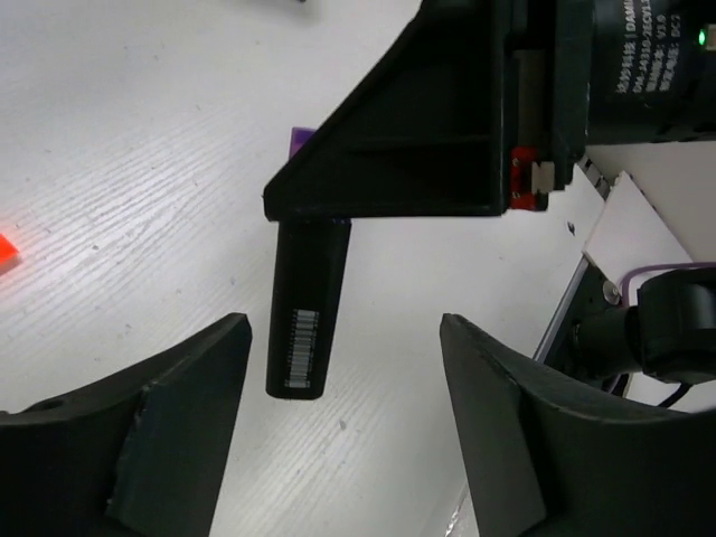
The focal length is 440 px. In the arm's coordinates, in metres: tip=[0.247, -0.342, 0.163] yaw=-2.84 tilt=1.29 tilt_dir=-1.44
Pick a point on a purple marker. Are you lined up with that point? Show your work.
Purple marker: at (308, 326)
Where the gripper would land if lowered vertically: (323, 332)
Offset right in the image ≈ -0.005 m
Offset up in the image ≈ 0.003 m
Image right, in the arm's axes = (cos(yaw), sin(yaw)) = (cos(-2.84), sin(-2.84)) = (-0.955, -0.297)
Image up, in the arm's axes = (-sin(yaw), cos(yaw)) = (0.297, -0.955)
Move = offset right × image right + offset up × image up = -0.005 × (-0.955, -0.297) + 0.003 × (0.297, -0.955) = (0.006, -0.001) m
Target = tip + move = (0.247, -0.342) + (0.006, -0.001) = (0.253, -0.343) m
Distance to move = √(0.006² + (-0.001)²) = 0.006 m
Lined up (within 0.02 m)? 0.006 < 0.02, so yes
